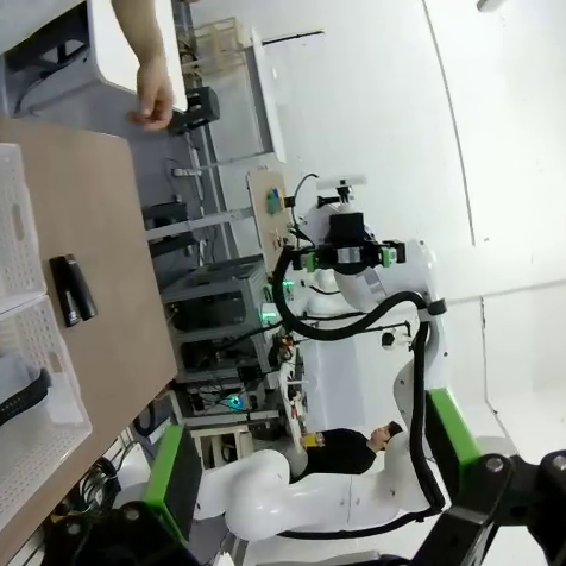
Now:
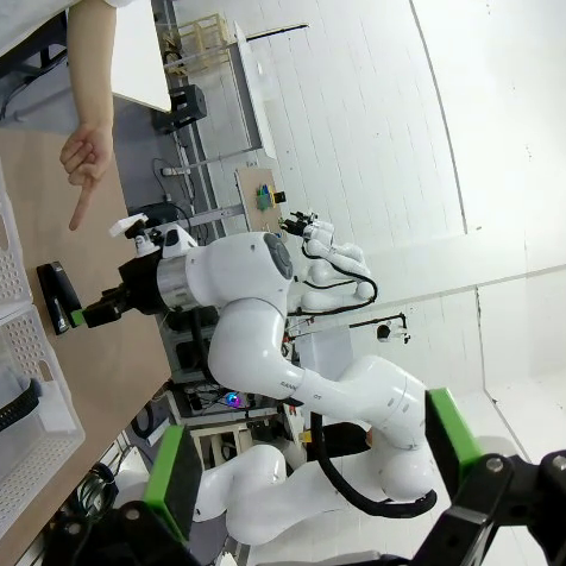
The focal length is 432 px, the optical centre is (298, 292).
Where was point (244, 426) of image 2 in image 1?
[245, 428]
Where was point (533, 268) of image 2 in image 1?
[539, 281]
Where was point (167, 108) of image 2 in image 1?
[182, 108]
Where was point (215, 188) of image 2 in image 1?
[225, 190]
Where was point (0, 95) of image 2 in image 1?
[16, 89]
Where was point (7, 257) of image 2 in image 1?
[22, 247]
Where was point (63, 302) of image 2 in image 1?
[75, 295]
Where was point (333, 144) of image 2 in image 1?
[344, 150]
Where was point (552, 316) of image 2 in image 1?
[556, 330]
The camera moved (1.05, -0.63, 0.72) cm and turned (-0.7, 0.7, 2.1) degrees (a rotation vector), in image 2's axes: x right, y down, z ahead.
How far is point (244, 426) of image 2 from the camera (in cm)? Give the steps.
In image 1: (245, 428)
Lens distortion: small
With the camera's turn undone = (245, 428) rotated by (0.7, -0.7, -2.1) degrees = (245, 424)
Parallax in y = 424 - 426 = -2 px, too small to triangulate
Depth by eye ~ 274.0 cm
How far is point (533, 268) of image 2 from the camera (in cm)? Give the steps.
In image 1: (539, 281)
Lens distortion: too large to triangulate
Depth by eye ~ 410.6 cm
